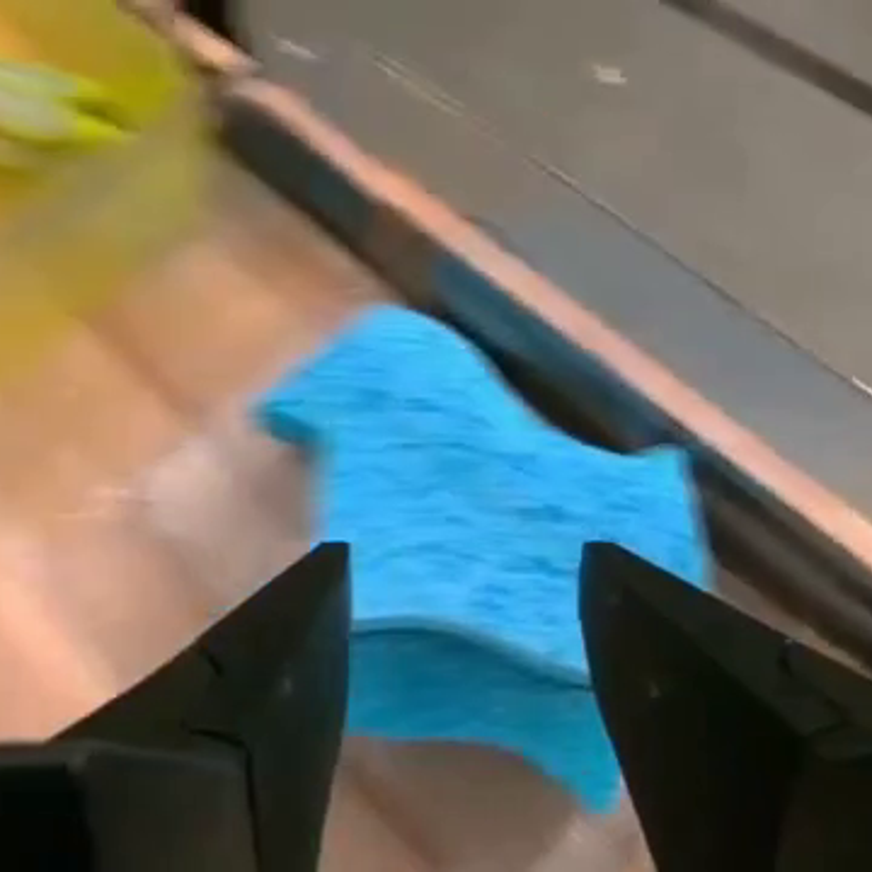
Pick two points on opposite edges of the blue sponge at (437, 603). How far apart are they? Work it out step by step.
True span ~ 10.7 cm
Opposite edges: (382, 734), (522, 402)
Span in pixels = sqrt((522 - 382)**2 + (734 - 402)**2) = 360 px
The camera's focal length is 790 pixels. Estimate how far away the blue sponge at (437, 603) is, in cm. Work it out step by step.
Distance from the camera = focal length * true span / span in pixels = 790 * 10.7 / 360 = 23.5 cm
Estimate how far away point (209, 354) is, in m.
0.294
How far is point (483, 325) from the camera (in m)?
0.284
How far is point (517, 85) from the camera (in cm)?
147.4
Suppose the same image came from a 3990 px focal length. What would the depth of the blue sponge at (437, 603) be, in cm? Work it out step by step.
Distance from the camera = focal length * true span / span in pixels = 3990 * 10.7 / 360 = 118.6 cm
